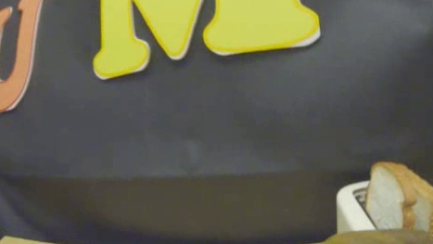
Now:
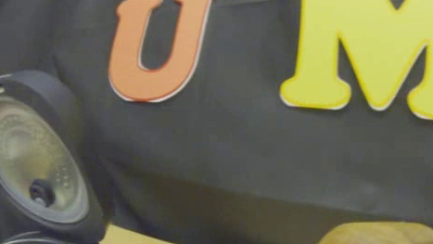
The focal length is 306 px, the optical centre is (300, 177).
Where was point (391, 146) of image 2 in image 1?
[202, 94]
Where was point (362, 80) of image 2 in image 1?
[156, 33]
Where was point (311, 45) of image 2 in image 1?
[109, 15]
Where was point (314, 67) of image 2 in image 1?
[115, 34]
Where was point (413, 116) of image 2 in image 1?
[214, 55]
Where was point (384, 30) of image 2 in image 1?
out of view
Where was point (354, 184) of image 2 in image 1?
[174, 145]
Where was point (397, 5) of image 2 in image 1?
out of view
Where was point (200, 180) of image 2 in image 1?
[55, 173]
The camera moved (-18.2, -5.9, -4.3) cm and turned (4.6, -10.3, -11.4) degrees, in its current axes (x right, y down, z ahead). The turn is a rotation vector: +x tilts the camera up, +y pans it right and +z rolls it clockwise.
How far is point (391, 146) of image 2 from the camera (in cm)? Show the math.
Match in image 1: (202, 94)
Lens distortion: too large to triangulate
Depth ≈ 45.3 cm
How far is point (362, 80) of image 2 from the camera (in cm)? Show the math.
Match in image 1: (156, 33)
Lens distortion: too large to triangulate
Depth ≈ 43.7 cm
